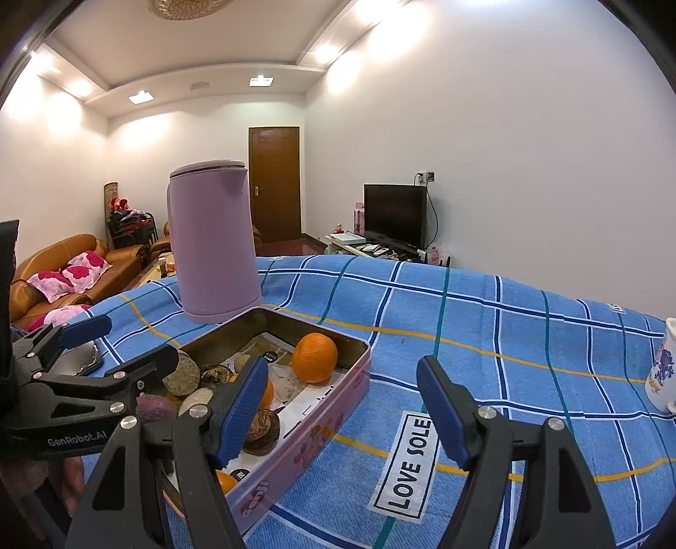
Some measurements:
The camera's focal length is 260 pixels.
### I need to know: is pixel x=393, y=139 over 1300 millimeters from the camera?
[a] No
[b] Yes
b

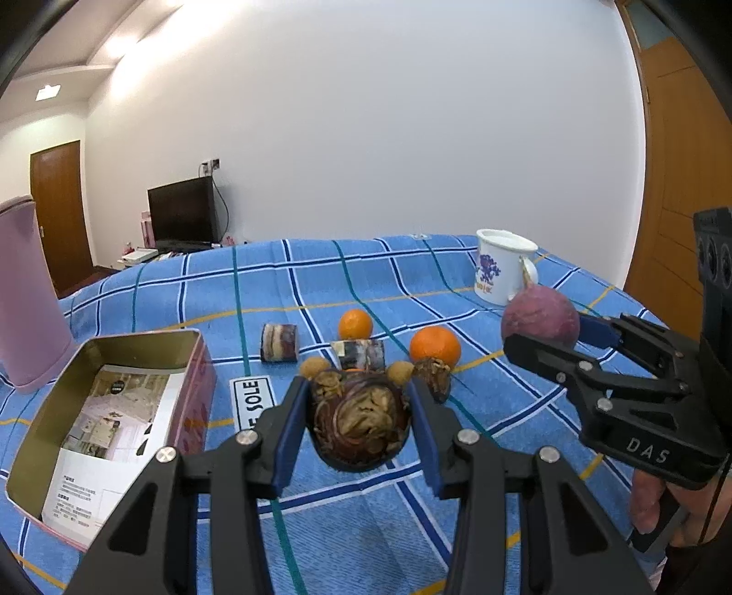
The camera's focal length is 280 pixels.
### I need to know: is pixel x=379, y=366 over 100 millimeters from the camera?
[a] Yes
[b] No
a

